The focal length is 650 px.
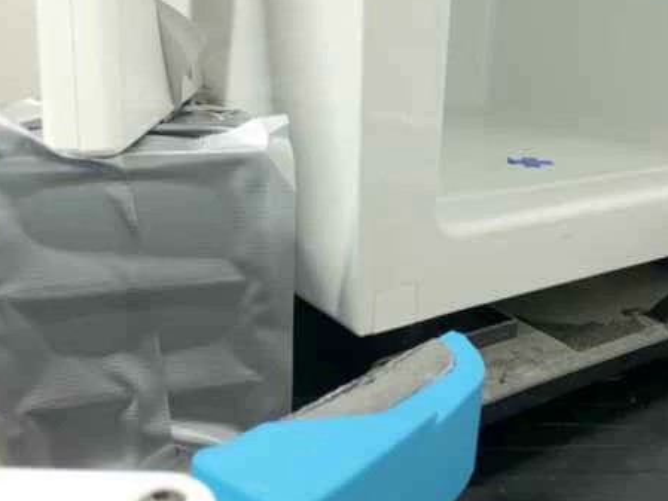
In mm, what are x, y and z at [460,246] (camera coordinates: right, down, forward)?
(48, -2, 245)

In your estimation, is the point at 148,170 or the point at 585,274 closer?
the point at 148,170

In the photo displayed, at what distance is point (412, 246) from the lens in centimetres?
23.4

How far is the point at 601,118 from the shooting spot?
0.438 metres

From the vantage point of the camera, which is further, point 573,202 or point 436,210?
point 573,202

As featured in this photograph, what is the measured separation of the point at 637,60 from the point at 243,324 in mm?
338

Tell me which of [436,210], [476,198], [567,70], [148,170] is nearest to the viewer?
[148,170]

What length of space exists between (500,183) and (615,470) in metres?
0.136

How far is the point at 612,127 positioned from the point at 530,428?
253 millimetres

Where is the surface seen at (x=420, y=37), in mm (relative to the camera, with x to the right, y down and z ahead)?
(28, -68, 208)

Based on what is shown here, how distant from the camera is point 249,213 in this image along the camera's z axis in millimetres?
200

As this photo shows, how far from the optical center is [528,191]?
296 mm

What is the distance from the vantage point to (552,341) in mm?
285

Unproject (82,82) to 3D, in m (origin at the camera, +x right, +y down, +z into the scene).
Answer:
(-0.068, -0.046, 0.183)

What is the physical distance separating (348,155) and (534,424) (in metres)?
0.141

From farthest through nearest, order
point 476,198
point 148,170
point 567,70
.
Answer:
point 567,70 → point 476,198 → point 148,170

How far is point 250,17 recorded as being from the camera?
0.247 meters

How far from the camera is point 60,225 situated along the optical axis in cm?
19.0

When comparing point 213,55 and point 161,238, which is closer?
point 161,238

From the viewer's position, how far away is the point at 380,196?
0.723ft

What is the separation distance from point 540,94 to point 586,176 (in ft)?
0.578

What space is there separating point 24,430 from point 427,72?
0.173 m

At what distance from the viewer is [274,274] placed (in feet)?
0.696
